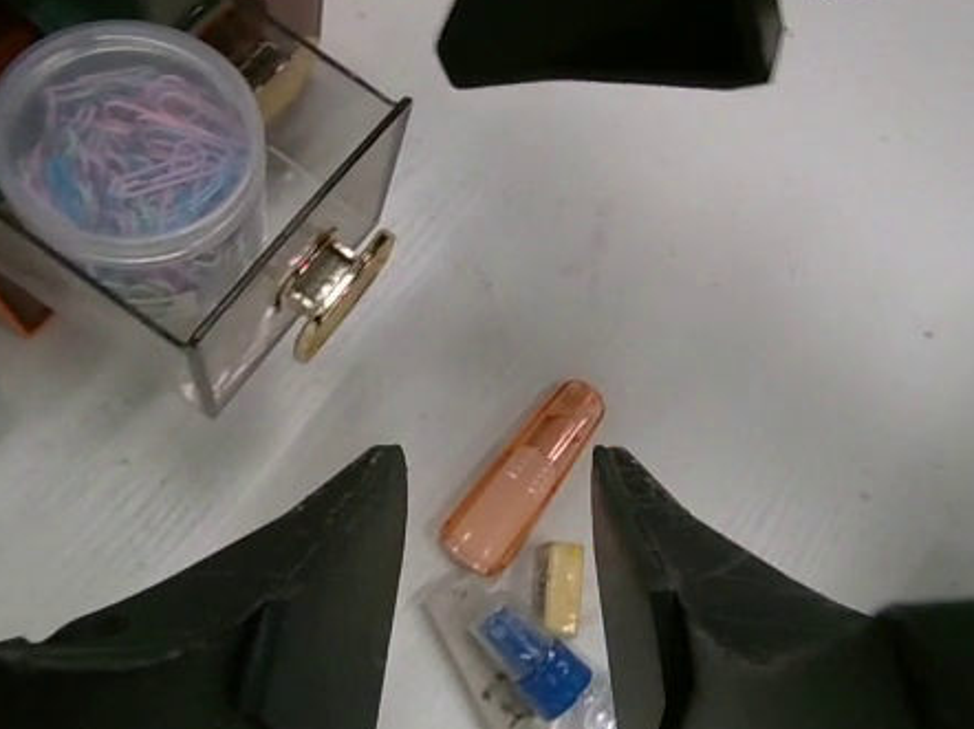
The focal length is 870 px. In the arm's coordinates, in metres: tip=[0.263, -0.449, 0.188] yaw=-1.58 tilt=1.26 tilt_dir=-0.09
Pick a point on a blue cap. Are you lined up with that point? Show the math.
Blue cap: pixel (547, 670)
Spot straight below the gripper: (389, 582)
Offset right in the image ≈ 0.050 m
Offset up in the image ≈ -0.031 m
Image right, in the arm's axes = (cos(yaw), sin(yaw)) = (cos(-1.58), sin(-1.58)) = (-0.009, -1.000)
Image up, in the arm's axes = (-sin(yaw), cos(yaw)) = (1.000, -0.009)
Move = offset right × image right + offset up × image up = 0.050 × (-0.009, -1.000) + (-0.031) × (1.000, -0.009) = (-0.031, -0.050) m
Target = tip + move = (0.263, -0.449) + (-0.031, -0.050) = (0.232, -0.499) m
Distance to move = √((-0.031)² + (-0.050)²) = 0.059 m
Lined up (within 0.02 m)? 0.059 ≥ 0.02, so no
